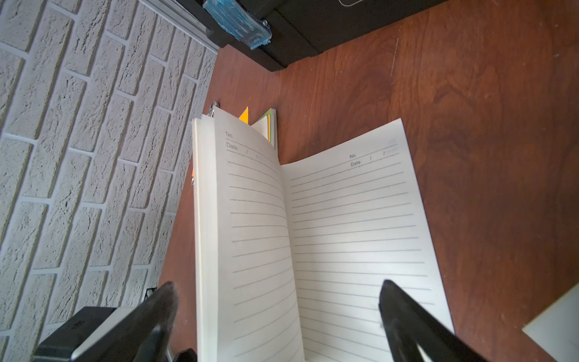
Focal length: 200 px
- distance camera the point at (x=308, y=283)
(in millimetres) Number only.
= 207
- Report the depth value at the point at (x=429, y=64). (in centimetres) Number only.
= 17.0
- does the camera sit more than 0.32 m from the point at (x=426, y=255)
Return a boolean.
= false
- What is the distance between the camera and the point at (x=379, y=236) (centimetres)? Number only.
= 16.9
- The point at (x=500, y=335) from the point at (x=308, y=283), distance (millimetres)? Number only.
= 134
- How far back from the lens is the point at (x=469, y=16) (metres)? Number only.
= 0.157
